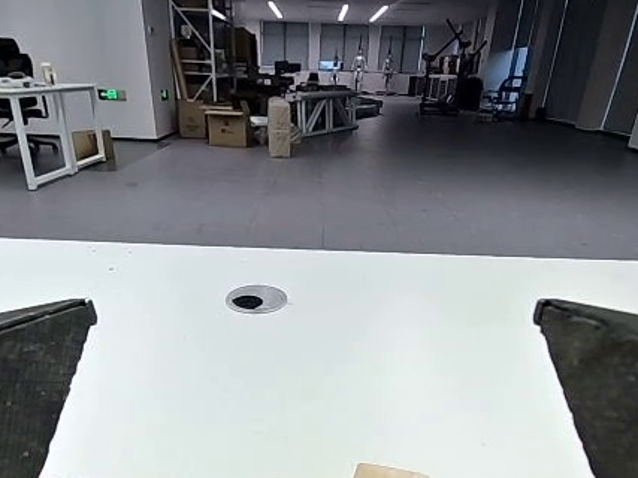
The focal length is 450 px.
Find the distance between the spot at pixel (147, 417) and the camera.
27.6 cm
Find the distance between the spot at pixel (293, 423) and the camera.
27.5 cm
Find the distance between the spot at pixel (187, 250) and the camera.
53.7 cm
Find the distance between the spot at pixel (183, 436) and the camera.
26.1 cm
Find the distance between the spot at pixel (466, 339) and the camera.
37.2 cm
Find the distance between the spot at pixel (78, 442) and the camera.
25.4 cm
